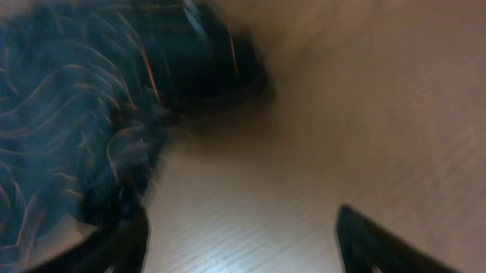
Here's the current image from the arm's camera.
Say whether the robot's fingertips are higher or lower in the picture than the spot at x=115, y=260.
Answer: higher
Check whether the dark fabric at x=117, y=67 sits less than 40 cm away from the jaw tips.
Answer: yes
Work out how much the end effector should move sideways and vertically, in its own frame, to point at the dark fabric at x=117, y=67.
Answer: 10.1 cm to the left / 3.9 cm up
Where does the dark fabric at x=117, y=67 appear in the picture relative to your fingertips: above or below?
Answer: above
